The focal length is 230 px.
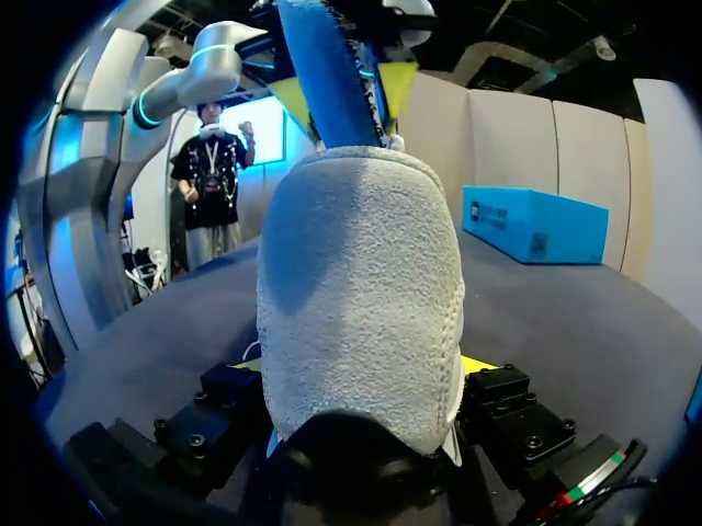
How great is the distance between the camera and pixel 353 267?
0.062 metres

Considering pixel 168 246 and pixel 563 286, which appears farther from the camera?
pixel 168 246

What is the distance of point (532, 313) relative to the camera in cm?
20.8

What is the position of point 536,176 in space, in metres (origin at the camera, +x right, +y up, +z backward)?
(1.436, 0.781, -1.435)

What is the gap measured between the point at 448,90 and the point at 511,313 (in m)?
1.999

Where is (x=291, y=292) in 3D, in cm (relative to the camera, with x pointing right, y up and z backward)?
(-2.1, -0.6, -6.3)

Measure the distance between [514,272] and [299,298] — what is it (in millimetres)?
377

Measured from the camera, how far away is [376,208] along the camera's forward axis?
0.064 meters

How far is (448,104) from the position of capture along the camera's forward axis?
4.704 feet

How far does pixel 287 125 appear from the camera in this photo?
5.483ft

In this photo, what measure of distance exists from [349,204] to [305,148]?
209.7cm

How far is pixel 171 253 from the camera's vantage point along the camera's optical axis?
2185 mm

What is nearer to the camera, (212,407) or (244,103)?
(212,407)

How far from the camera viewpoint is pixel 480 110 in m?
1.457

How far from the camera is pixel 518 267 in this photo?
1.147 feet

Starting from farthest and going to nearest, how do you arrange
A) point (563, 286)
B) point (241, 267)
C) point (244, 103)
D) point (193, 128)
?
point (193, 128) → point (244, 103) → point (241, 267) → point (563, 286)

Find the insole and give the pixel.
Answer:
(329, 76)

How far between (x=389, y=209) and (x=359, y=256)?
0.016 meters
